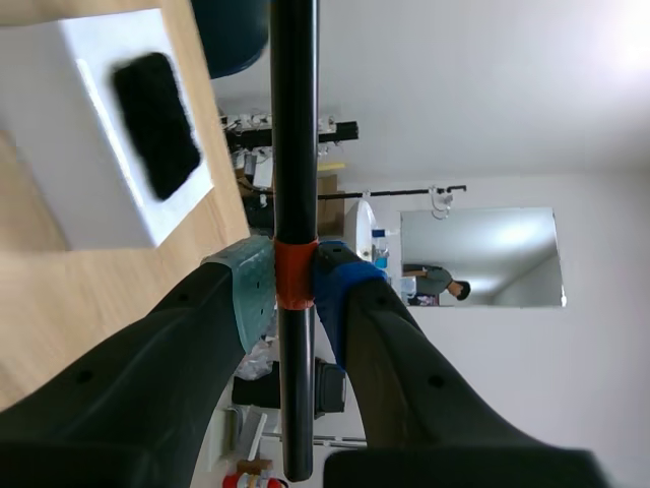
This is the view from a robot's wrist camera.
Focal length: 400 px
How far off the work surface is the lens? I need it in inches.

10.5 inches

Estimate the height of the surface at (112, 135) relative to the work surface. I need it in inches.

3.0 inches

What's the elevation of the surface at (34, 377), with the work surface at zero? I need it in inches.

0.0 inches

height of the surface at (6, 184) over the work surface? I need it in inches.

0.0 inches

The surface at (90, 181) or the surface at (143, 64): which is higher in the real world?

the surface at (143, 64)

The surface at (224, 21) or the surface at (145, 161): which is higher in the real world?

the surface at (145, 161)

